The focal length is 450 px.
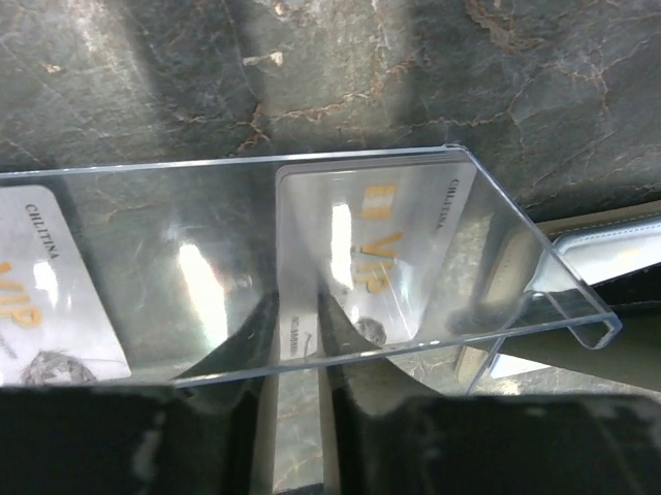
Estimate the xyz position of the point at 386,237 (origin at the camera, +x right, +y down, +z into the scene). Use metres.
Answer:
(0.018, -0.003, 0.143)

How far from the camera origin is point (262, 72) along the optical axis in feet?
0.33

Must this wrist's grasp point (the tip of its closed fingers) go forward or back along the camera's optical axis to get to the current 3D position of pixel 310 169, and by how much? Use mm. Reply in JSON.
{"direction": "back", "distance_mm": 27}

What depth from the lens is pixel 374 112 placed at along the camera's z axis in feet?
0.38

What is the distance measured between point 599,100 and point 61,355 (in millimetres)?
186

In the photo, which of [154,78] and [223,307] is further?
[223,307]

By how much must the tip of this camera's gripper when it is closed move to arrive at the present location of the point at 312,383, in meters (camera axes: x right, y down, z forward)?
(0.002, 0.043, 0.056)

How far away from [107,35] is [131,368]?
4.73 inches

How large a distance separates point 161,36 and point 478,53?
74 mm

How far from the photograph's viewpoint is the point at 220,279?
142 millimetres

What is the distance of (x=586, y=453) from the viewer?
31 millimetres

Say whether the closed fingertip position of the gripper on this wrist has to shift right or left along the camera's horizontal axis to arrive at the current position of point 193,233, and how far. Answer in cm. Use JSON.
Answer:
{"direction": "left", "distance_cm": 2.9}

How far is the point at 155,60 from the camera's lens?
0.306 feet

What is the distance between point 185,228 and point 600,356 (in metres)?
0.12

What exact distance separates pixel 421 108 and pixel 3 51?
0.09 metres

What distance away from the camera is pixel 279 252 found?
0.455ft

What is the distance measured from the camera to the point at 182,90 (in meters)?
0.10

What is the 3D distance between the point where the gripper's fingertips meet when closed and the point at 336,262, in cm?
1.9

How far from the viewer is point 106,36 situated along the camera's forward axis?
0.09 m

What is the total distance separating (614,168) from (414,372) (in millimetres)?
122

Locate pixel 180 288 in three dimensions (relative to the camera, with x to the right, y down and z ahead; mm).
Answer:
(-49, 13, 141)

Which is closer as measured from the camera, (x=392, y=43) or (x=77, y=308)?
(x=392, y=43)

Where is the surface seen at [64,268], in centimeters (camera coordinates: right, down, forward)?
(-7.7, 0.6, 12.4)

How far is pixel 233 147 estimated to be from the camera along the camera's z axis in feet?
0.37

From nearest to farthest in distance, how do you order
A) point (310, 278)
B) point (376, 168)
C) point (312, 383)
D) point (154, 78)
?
point (154, 78) < point (376, 168) < point (310, 278) < point (312, 383)

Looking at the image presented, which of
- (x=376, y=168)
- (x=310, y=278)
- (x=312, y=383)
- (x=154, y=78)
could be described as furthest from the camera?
(x=312, y=383)

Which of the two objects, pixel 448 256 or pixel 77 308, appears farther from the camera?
pixel 448 256
